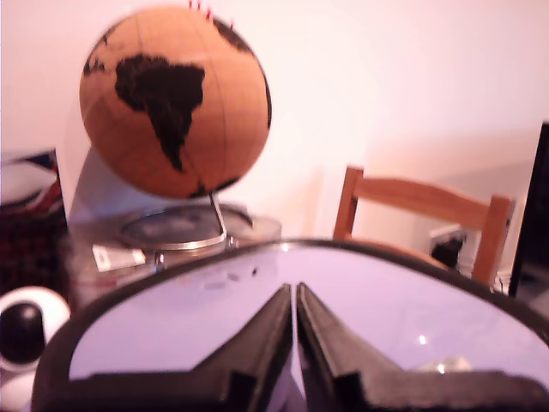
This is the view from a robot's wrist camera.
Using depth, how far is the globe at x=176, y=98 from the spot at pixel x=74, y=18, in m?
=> 0.287 meters
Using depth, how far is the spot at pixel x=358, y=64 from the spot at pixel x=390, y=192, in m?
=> 0.316 meters
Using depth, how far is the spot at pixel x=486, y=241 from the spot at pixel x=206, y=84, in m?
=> 0.467 meters
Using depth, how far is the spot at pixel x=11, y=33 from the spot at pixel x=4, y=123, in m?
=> 0.128 meters
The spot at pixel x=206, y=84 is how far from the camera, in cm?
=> 43.6 centimeters
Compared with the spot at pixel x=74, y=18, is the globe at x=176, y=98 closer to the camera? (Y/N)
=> Y
